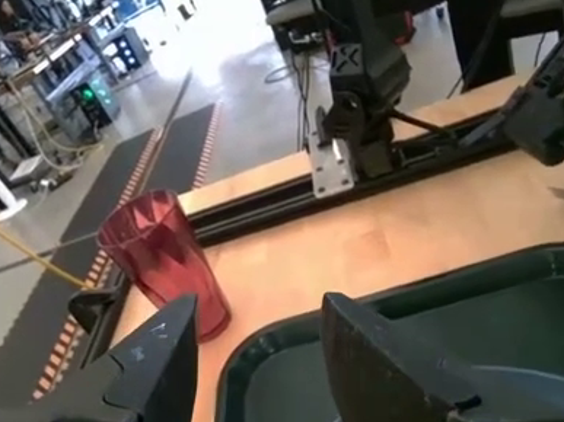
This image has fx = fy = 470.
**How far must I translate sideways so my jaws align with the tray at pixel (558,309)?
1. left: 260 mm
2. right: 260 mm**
2

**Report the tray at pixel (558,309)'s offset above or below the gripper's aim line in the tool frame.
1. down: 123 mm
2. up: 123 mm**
1

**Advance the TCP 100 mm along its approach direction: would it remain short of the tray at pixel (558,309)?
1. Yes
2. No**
1

